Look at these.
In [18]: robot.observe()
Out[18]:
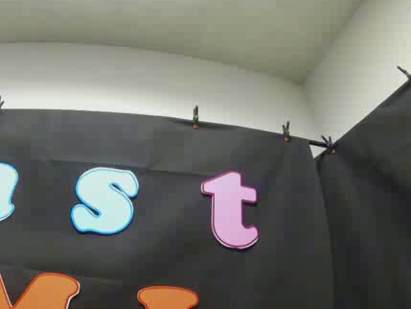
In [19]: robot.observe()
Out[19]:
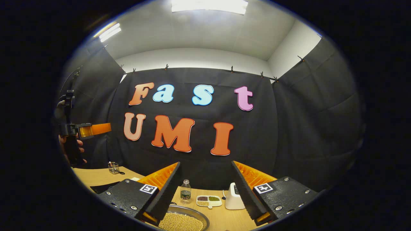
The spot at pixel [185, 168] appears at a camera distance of 730 millimeters.
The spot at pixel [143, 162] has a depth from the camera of 784 millimeters.
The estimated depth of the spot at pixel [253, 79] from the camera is 836 millimeters.
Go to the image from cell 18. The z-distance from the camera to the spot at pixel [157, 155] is 911 millimeters.
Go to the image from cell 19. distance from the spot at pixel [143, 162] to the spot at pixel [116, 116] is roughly 548 millimeters
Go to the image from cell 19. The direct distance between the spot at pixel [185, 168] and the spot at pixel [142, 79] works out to 1022 millimeters.
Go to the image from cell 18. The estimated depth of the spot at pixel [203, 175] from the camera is 900 millimeters.
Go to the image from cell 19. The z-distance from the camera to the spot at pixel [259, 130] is 761 millimeters.
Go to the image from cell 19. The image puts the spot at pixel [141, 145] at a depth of 780 millimeters.
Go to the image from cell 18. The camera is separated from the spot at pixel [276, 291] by 744 millimeters.
